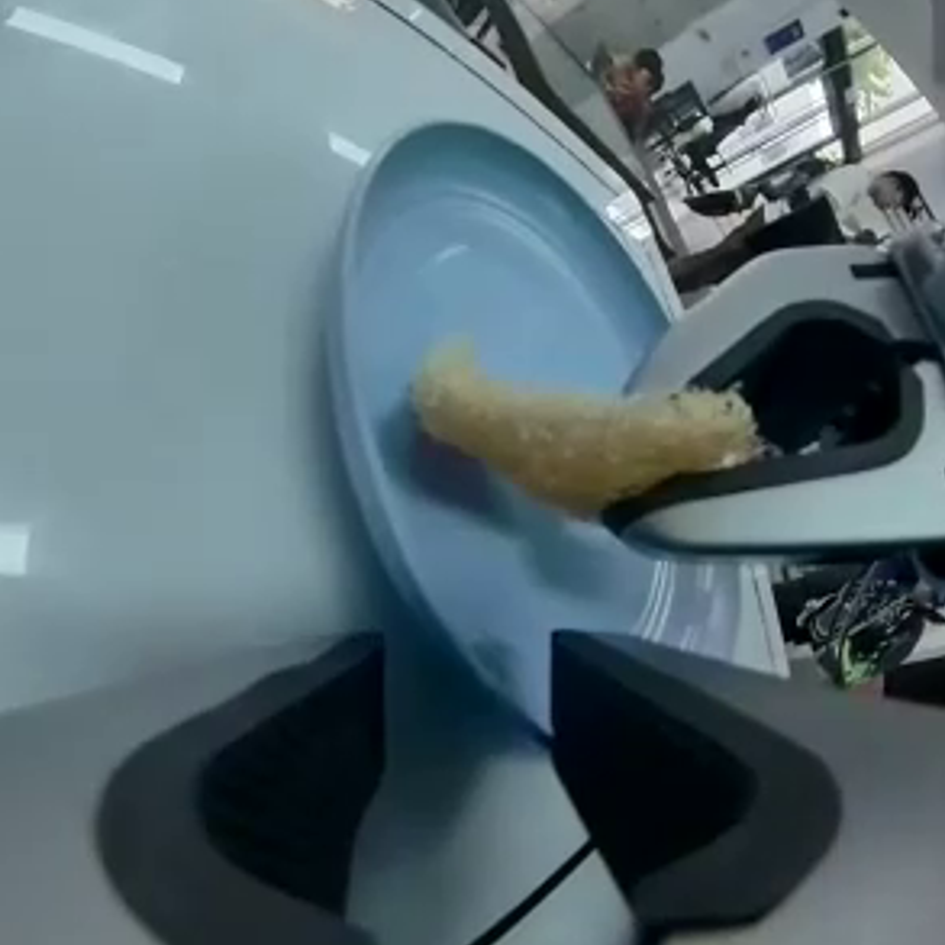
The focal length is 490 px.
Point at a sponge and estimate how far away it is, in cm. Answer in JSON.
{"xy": [578, 456], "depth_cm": 11.7}
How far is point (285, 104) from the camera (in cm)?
15.9
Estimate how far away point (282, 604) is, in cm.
10.3
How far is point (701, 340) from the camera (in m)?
0.135
